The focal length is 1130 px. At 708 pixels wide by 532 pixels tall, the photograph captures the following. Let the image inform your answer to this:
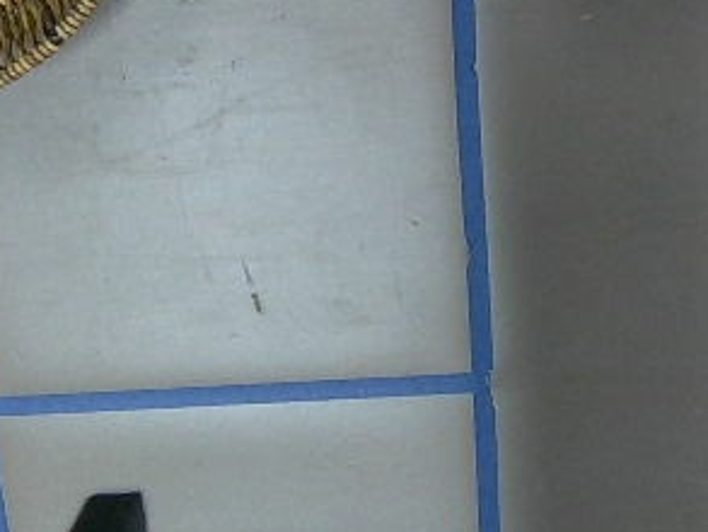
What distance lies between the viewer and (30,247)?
0.519 metres

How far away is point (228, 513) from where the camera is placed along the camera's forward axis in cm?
56.0

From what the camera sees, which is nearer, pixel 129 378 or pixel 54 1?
pixel 54 1

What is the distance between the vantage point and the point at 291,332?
0.525 metres

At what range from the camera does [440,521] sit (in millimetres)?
552

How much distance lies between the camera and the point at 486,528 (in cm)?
55.2

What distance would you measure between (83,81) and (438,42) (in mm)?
156

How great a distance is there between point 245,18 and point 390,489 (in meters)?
0.232

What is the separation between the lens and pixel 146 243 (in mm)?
515

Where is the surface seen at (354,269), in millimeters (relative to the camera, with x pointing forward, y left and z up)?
(512, 0, -1)

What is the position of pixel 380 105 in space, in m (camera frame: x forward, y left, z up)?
(0.485, -0.011, 0.070)

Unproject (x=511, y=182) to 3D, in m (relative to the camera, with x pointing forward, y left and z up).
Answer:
(0.492, -0.069, 0.037)

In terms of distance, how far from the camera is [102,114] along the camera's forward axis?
495mm

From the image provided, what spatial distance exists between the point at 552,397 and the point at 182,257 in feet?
0.594

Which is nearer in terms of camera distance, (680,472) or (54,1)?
(54,1)

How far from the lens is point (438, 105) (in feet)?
1.584

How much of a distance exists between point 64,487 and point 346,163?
0.701ft

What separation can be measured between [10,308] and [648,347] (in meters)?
0.293

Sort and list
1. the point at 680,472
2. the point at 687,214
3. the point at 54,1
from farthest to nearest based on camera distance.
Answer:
the point at 680,472, the point at 687,214, the point at 54,1

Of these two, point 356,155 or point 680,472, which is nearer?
point 356,155

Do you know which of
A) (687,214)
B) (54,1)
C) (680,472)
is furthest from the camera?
(680,472)

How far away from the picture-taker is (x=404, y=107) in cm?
48.4

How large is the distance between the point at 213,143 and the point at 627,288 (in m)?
0.195
